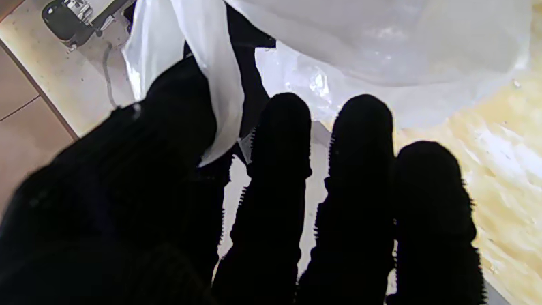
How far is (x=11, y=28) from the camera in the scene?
0.707 m

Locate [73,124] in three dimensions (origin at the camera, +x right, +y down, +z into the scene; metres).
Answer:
(-0.359, -0.051, 0.637)

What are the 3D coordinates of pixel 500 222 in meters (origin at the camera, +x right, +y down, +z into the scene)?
(0.219, 0.067, 0.389)

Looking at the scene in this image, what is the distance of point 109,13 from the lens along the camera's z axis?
2.349ft

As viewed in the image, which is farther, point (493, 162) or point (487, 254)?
point (487, 254)

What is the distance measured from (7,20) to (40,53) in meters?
0.121

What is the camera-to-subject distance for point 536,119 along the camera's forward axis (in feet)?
0.832

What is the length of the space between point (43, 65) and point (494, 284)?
0.826 metres

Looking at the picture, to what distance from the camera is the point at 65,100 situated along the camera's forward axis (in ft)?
2.152

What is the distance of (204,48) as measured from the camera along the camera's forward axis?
10.2cm

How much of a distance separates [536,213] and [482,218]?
8.1 cm

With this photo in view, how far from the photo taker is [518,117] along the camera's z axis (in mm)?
264

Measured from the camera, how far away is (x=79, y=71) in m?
0.681

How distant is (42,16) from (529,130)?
827mm

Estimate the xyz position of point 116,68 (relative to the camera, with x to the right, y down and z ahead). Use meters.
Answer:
(-0.301, -0.163, 0.685)

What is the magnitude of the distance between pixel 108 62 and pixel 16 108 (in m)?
0.191

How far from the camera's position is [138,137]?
0.073 metres

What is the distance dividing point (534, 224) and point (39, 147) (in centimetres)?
69.4

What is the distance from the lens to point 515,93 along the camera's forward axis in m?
0.250
